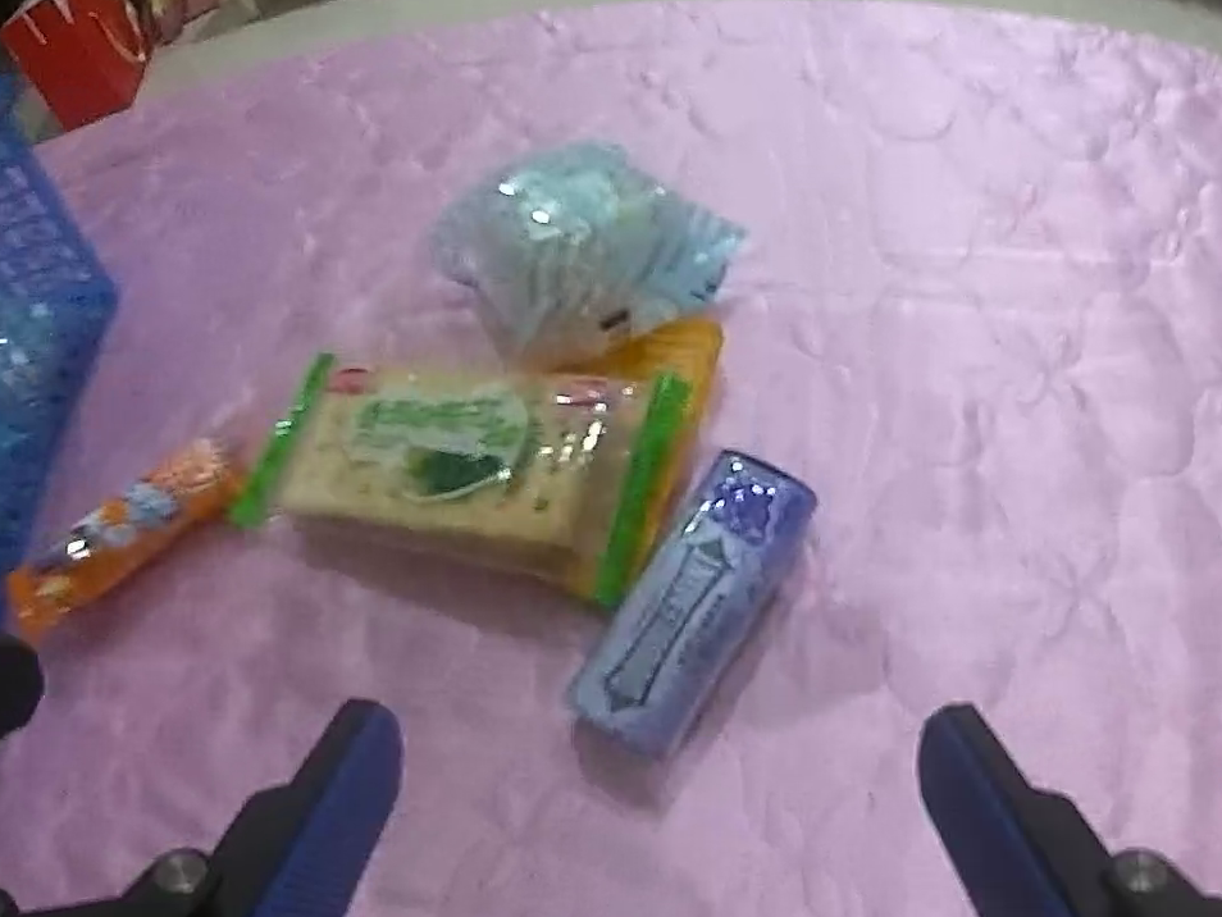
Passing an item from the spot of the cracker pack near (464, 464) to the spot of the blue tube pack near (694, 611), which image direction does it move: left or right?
right
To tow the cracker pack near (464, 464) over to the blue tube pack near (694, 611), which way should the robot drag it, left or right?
right
